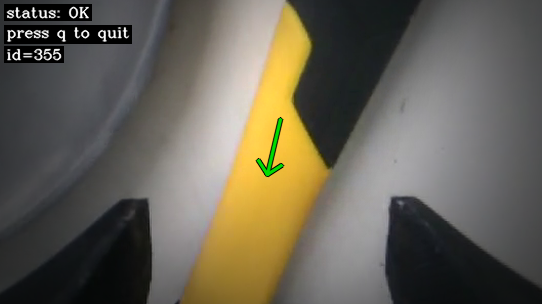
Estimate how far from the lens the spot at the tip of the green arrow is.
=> Along the camera's viewing axis, the spot at the tip of the green arrow is 0.135 m out.
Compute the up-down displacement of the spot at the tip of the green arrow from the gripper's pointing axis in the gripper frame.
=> From the hand camera's perspective, the spot at the tip of the green arrow is offset from the gripper centerline by 0.006 m up.
